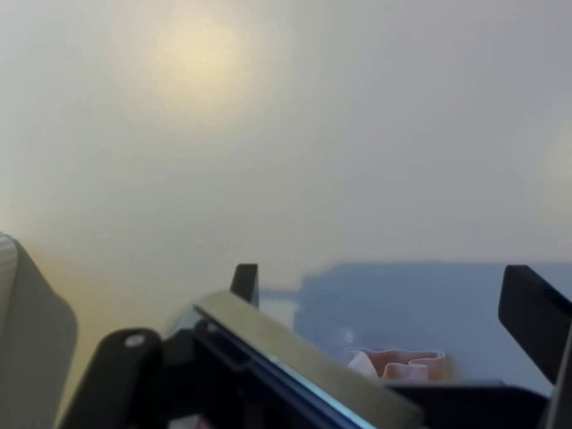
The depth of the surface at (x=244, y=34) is 26.7 cm.
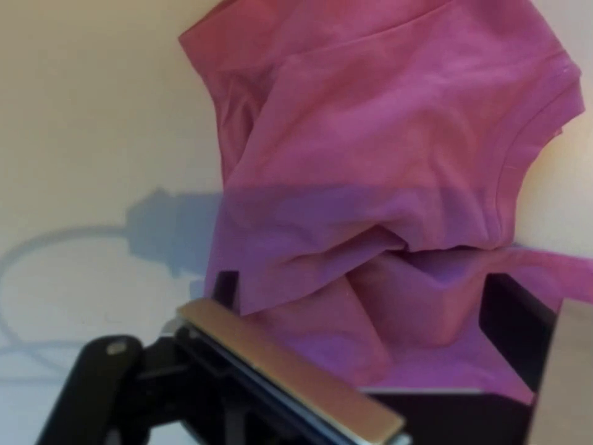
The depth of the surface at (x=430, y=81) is 20.1 cm.
